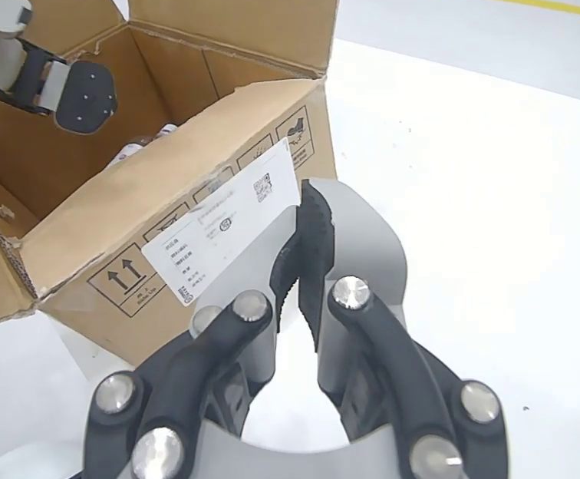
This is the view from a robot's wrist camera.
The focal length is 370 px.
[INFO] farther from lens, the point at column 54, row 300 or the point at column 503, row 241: the point at column 503, row 241
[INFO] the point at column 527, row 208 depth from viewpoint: 35.6 cm
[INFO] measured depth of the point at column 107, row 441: 6.6 cm
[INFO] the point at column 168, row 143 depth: 25.9 cm
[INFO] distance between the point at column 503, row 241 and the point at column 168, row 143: 30.9 cm
